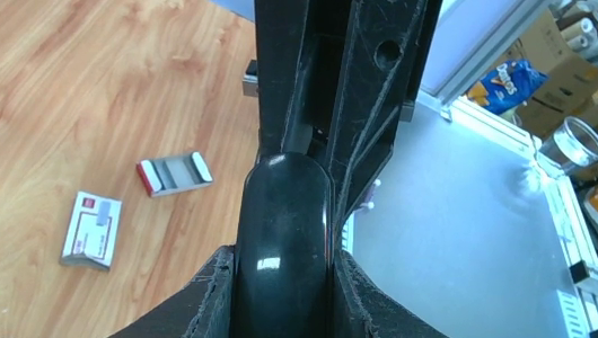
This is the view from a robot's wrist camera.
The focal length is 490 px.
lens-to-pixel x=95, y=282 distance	394 mm
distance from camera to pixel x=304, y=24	166 mm
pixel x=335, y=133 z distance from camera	166 mm
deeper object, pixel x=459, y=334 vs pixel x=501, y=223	pixel x=501, y=223
